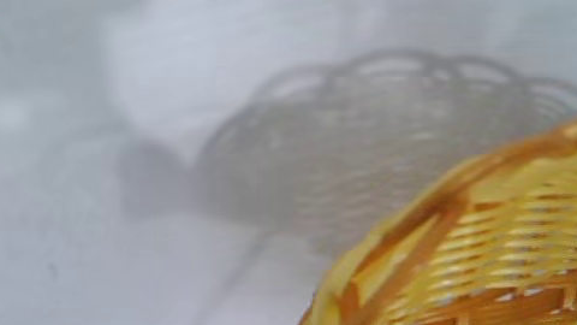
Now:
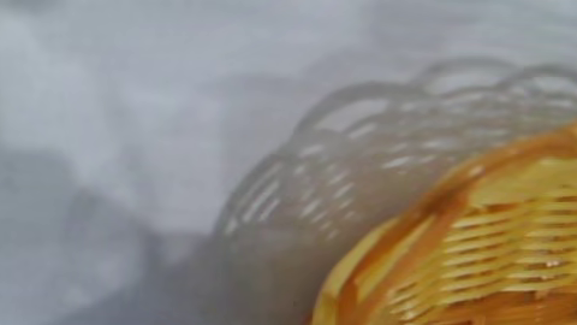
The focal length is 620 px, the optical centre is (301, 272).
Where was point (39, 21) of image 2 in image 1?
[229, 247]
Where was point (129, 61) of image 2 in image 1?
[278, 248]
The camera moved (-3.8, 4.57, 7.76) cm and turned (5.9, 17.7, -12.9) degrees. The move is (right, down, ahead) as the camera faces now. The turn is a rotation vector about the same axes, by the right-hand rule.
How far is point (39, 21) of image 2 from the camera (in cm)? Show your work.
Same point in image 1: (229, 247)
Lens distortion: small
With the camera's turn undone = (229, 247) rotated by (-5.9, -17.7, 12.9) degrees = (23, 272)
Parallax in y = 272 - 21 = 251 px
Pixels from centre = 272 - 272 = 0 px
Depth = (focal length * move down - pixels from centre * move ahead) / parallax = (620 * 4.57 - 0 * 7.76) / 251 = (2833.4 - 0) / 251 = 2833.4 / 251 = 11.3 cm
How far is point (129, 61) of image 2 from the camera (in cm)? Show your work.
Same point in image 1: (278, 248)
Lens distortion: small
With the camera's turn undone = (278, 248) rotated by (-5.9, -17.7, 12.9) degrees = (78, 285)
Parallax in y = 285 - 61 = 224 px
Pixels from centre = 285 - 272 = 13 px
Depth = (focal length * move down - pixels from centre * move ahead) / parallax = (620 * 4.57 - 13 * 7.76) / 224 = (2833.4 - 100.88) / 224 = 2732.52 / 224 = 12.2 cm
